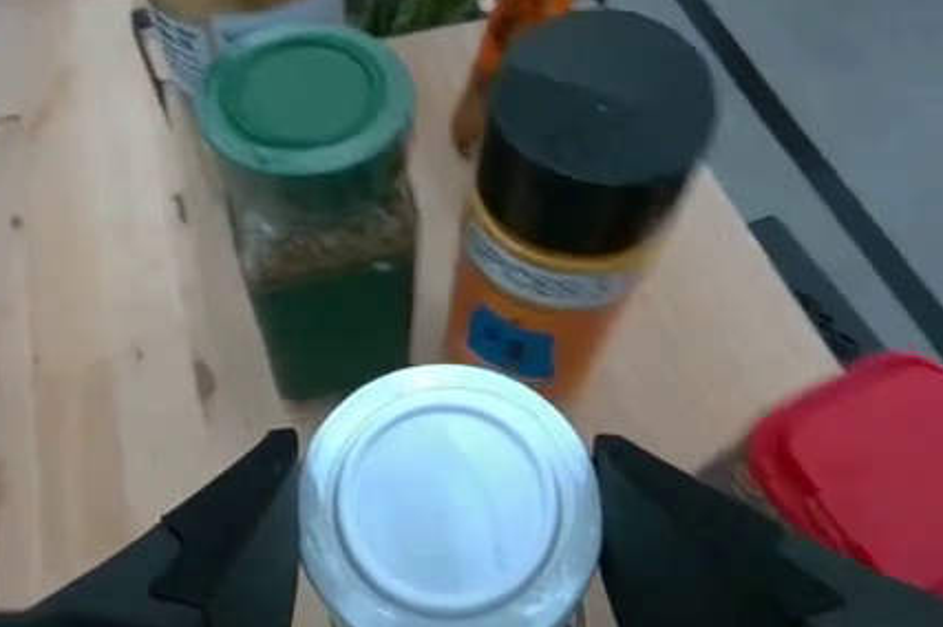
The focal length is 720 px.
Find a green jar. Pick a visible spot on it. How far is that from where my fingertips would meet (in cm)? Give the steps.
Where the fingertips would meet: at (450, 463), depth: about 10.9 cm
Green jar: at (305, 93), depth: about 14.2 cm
Ahead = object depth - fingertip depth = 14.2 - 10.9 = 3.3 cm
Right of the fingertips: about -2.6 cm
Down from the fingertips: about -6.8 cm
Distance = sqrt(ahead^2 + right^2 + down^2) = sqrt(3.3^2 + (-2.6)^2 + (-6.8)^2) = 8.0 cm
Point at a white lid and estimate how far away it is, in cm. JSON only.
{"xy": [449, 489], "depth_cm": 10.2}
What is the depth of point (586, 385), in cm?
23.0
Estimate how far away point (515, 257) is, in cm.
15.0
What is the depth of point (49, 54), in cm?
52.2
